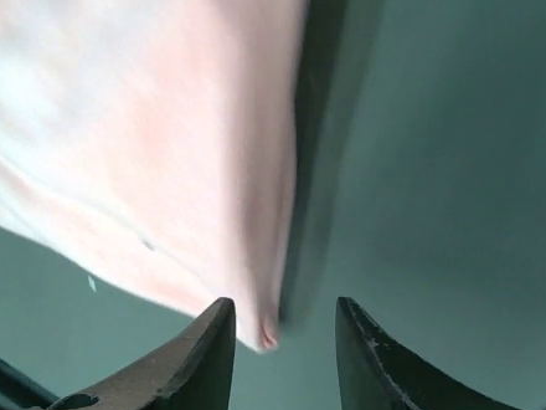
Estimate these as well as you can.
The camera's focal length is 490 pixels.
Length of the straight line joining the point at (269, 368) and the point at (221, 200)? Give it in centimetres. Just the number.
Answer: 9.8
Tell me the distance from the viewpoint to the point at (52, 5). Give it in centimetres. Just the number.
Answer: 17.8
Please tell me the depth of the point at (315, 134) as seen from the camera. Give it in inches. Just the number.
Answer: 6.8
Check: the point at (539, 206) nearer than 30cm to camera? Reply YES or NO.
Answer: YES
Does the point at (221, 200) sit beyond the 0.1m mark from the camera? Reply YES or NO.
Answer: YES
